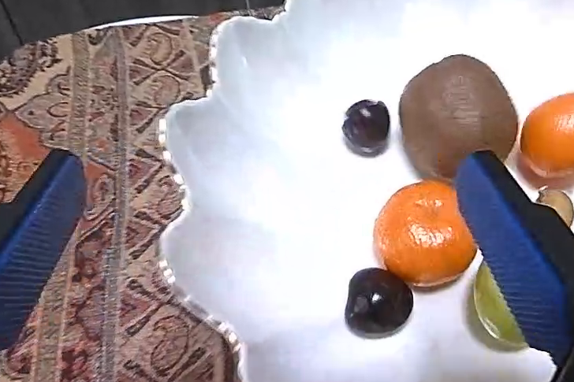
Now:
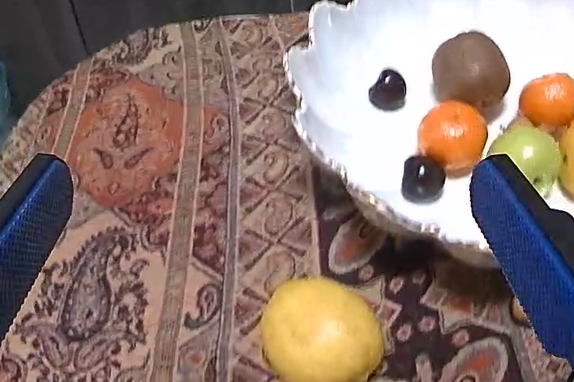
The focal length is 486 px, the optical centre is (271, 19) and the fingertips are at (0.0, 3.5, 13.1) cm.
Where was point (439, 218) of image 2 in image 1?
[397, 371]
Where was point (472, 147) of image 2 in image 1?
[453, 261]
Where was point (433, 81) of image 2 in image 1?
[403, 134]
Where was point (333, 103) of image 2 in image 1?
[251, 173]
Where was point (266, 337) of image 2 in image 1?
out of view
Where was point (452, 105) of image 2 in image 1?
[428, 188]
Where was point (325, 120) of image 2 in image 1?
[227, 211]
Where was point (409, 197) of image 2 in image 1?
[358, 331]
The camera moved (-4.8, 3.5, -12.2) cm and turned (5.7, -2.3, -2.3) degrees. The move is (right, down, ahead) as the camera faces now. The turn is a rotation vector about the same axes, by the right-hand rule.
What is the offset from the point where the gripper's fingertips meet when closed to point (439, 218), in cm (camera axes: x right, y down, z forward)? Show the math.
Match in image 1: (397, 371)
Lens distortion: too large to triangulate
Depth by eye ≈ 26.1 cm
Right of the camera ≈ 10.1 cm
Down from the camera ≈ 11.9 cm
From the fingertips = (right, down, depth) - fingertips = (10.1, 11.9, 26.1) - (0.0, 3.5, 13.1) = (10.1, 8.4, 13.0) cm
Between the fingers? no
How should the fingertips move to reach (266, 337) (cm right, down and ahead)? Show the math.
Match in image 1: out of view, so can't triangulate
Depth by eye ≈ 18.3 cm
Right of the camera ≈ -0.2 cm
Down from the camera ≈ 14.2 cm
From the fingertips = (right, down, depth) - fingertips = (-0.2, 14.2, 18.3) - (0.0, 3.5, 13.1) = (-0.2, 10.7, 5.2) cm
Between the fingers? no
